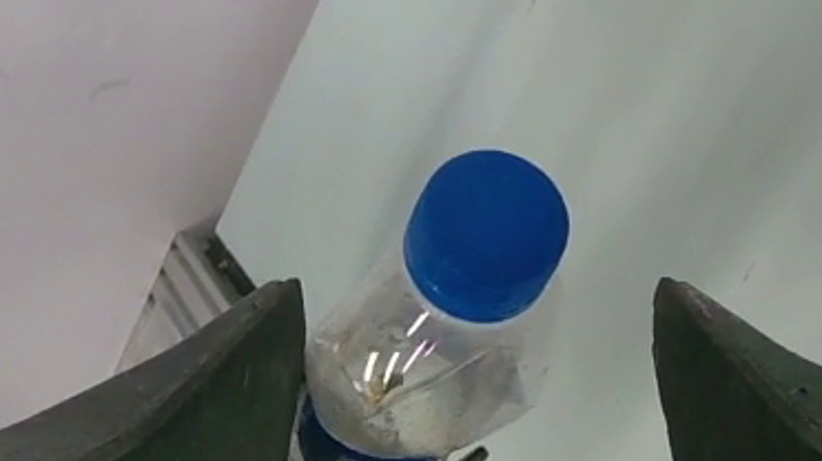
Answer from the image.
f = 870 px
Q: Treating the image as a 2D array with row 0 at the bottom, is the bottle located at (426, 360) in a higher-numbered row than the blue cap located at (486, 236)?
A: No
Q: If the items were listed from top to bottom as they appear in the image, would the bottle located at (426, 360) come before the blue cap located at (486, 236)?
A: No
